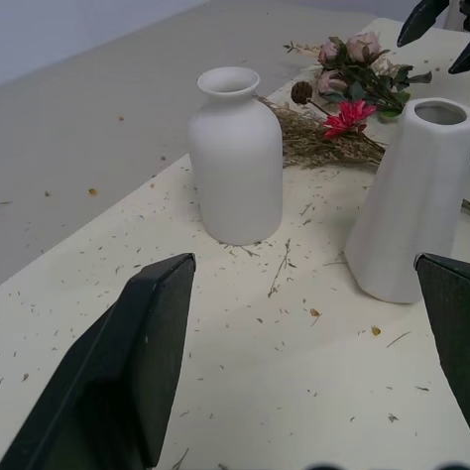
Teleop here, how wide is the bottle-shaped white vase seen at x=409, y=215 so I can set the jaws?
2 inches
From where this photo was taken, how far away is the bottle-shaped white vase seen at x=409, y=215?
9 inches
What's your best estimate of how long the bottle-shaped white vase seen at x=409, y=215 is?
6 inches
